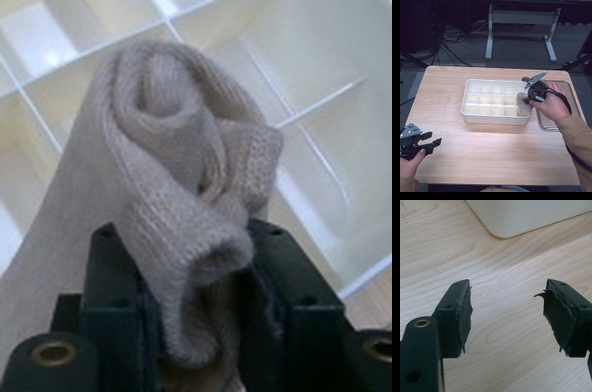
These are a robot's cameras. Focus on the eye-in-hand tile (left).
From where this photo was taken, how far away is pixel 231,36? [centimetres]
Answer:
~27.2 cm
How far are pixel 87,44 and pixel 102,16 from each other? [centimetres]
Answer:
~1.5 cm
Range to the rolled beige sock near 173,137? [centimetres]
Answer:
~8.5 cm
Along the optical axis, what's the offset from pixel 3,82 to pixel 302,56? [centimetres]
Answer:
~5.8 cm
